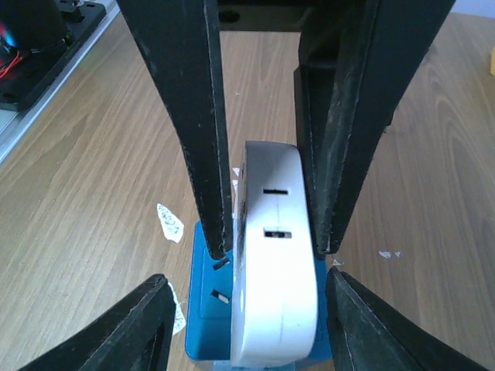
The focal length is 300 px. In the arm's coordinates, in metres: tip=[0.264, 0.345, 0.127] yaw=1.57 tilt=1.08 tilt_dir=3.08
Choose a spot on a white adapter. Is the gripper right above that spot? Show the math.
White adapter: pixel (274, 291)
Going straight down, the gripper lands at: (250, 290)
Offset right in the picture ≈ 0.003 m
Offset up in the picture ≈ -0.007 m
Picture right, in the arm's axes = (cos(yaw), sin(yaw)) = (cos(1.57), sin(1.57)) = (0.001, 1.000)
Picture up, in the arm's axes = (-sin(yaw), cos(yaw)) = (-1.000, 0.001)
Move = offset right * picture right + offset up * picture up = 0.003 * (0.001, 1.000) + (-0.007) * (-1.000, 0.001) = (0.007, 0.003) m
Target = tip + move = (0.264, 0.345) + (0.007, 0.003) = (0.271, 0.348) m
Distance to move = sqrt(0.007^2 + 0.003^2) = 0.008 m
Lined up (within 0.02 m)? 0.008 < 0.02, so yes
